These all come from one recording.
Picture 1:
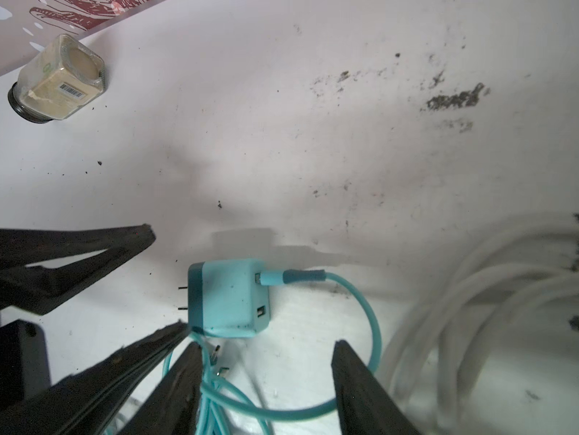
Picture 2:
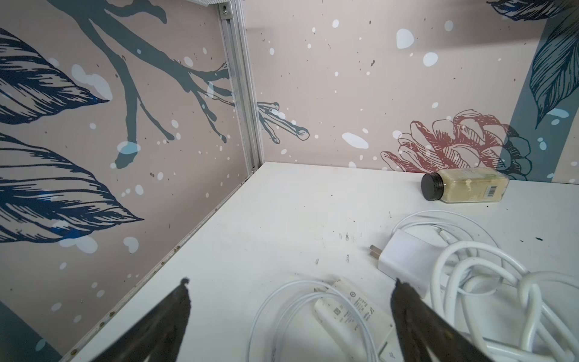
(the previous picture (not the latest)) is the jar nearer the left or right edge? left
